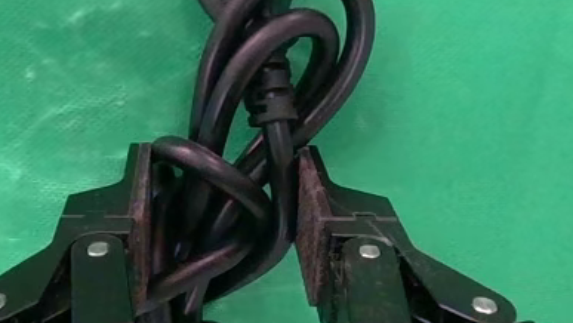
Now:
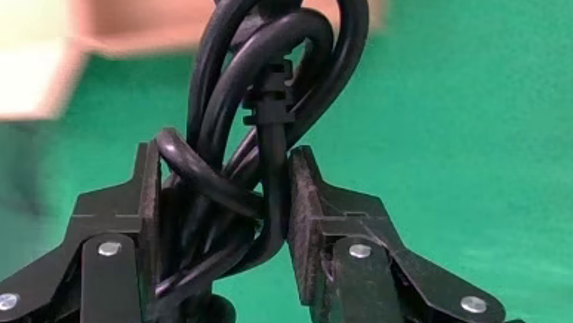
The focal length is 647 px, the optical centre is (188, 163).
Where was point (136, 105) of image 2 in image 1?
out of view
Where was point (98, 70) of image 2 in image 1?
out of view
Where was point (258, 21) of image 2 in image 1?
moved
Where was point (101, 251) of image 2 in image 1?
on the gripper
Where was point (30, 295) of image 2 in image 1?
on the gripper
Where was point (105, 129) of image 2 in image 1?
out of view
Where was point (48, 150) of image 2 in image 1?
out of view
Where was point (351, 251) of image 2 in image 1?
on the gripper
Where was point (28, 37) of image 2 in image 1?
out of view
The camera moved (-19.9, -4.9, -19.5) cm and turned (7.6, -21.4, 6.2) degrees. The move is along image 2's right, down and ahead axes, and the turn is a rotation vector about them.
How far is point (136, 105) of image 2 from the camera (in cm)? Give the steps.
Match in image 1: out of view, so can't triangulate
Depth ≈ 45.2 cm
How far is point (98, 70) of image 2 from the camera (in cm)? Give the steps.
Match in image 1: out of view, so can't triangulate
Depth ≈ 45.8 cm
